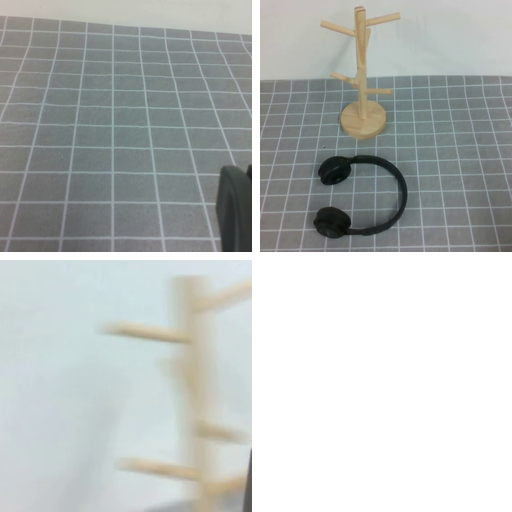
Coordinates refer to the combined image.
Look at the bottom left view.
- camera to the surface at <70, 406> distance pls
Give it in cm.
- 60.0 centimetres.
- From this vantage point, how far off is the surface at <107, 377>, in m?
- 0.607 metres.
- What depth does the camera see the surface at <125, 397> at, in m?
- 0.624 metres.
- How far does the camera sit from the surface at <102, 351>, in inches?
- 23.4 inches.
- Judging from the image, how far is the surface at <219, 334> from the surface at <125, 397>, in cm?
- 13.4 centimetres.
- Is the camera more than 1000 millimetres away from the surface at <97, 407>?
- No.
